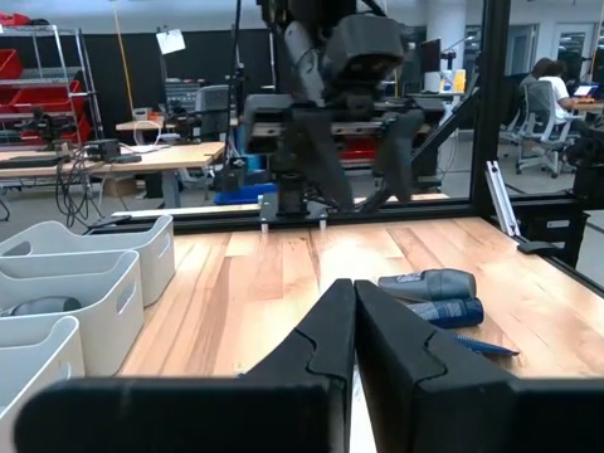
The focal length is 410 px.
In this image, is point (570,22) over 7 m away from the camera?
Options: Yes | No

No

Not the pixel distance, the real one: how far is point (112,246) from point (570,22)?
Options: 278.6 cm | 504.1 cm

504.1 cm

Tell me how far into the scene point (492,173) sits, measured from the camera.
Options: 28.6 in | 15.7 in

28.6 in

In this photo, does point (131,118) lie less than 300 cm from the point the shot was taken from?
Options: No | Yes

No

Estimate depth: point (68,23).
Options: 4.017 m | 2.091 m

4.017 m

